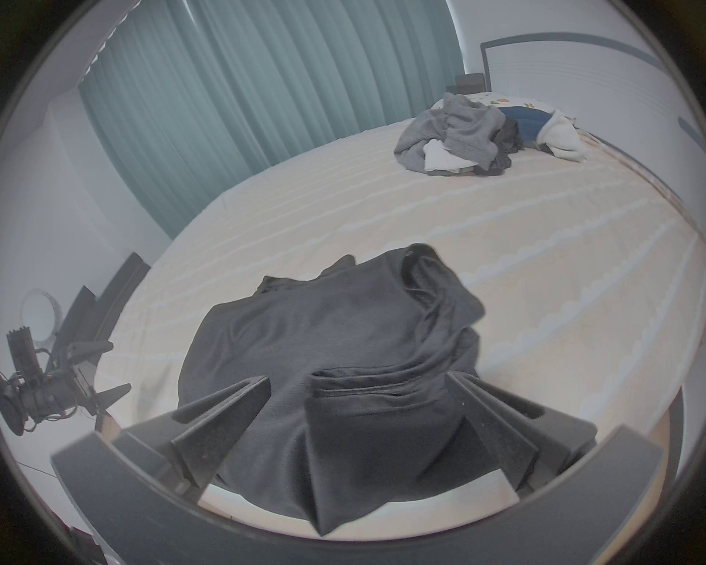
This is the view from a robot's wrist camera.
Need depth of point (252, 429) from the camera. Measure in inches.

4.9 in

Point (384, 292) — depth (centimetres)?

17.0 cm

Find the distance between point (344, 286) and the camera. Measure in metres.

0.188 m

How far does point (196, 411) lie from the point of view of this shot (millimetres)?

45 mm

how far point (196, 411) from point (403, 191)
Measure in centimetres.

36.1 cm

